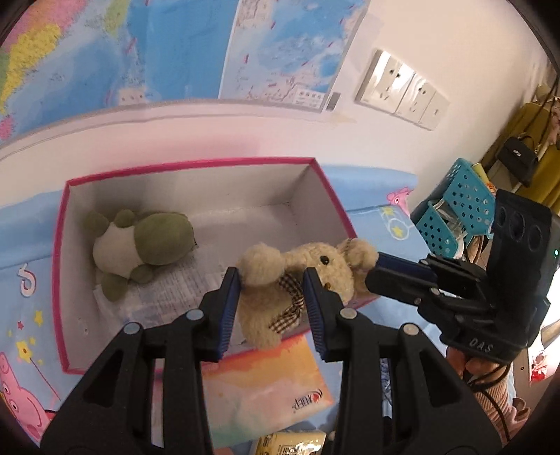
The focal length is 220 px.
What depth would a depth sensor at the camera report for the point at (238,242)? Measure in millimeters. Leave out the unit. 266
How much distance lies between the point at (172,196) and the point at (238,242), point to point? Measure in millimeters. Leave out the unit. 97
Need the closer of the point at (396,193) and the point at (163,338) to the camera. point at (163,338)
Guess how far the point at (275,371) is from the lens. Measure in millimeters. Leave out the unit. 150
